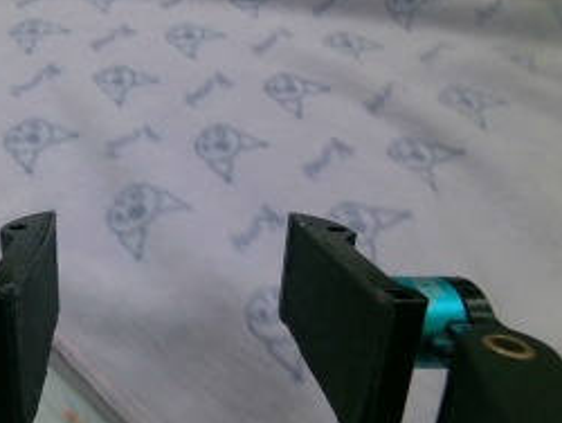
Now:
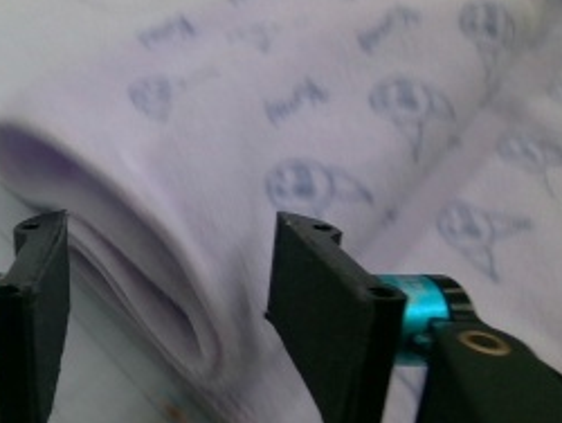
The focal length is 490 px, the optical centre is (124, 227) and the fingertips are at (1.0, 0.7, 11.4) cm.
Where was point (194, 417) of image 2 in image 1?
[90, 418]
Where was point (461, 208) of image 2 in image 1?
[350, 210]
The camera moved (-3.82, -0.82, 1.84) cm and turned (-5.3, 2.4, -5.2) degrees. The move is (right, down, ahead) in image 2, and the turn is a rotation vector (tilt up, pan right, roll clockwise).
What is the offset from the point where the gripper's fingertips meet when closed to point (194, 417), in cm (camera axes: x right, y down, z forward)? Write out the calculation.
Match in image 1: (90, 418)
Lens distortion: small
Without the rotation = (90, 418) rotated by (5.3, -2.4, 5.2) degrees = (56, 364)
Disparity in x = 56 - 194 = -138 px
Pixels from centre = 56 - 124 = -68 px
Depth = (focal length * move right - pixels from centre * move ahead) / disparity = (490 * (-3.82) - (-68) * 1.84) / (-138) = (-1871.8 - (-125.12)) / (-138) = -1746.68 / (-138) = 12.7 cm
Right of the camera = (x - centre x) * depth / focal length = (194 - 124) * 12.7 / 490 = 1.8 cm
Down from the camera = (y - centre y) * depth / focal length = (417 - 227) * 12.7 / 490 = 4.9 cm
Offset = (right, down, depth) - fingertips = (1.8, 4.9, 12.7) - (1.0, 0.7, 11.4) = (0.8, 4.2, 1.3) cm
Is that point where the fingertips would close? no
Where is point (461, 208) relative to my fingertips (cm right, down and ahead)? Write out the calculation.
Match in image 1: (350, 210)
Lens distortion: small
Without the rotation = (350, 210) rotated by (5.3, -2.4, 5.2) degrees = (329, 185)
Disparity in x = 329 - 461 = -132 px
Pixels from centre = 329 - 124 = 205 px
Depth = (focal length * move right - pixels from centre * move ahead) / disparity = (490 * (-3.82) - 205 * 1.84) / (-132) = (-1871.8 - 377.2) / (-132) = -2249 / (-132) = 17.0 cm
Right of the camera ≈ 11.9 cm
Down from the camera ≈ -0.7 cm
Offset = (right, down, depth) - fingertips = (11.9, -0.7, 17.0) - (1.0, 0.7, 11.4) = (10.9, -1.4, 5.6) cm
Is that point where the fingertips would close? no
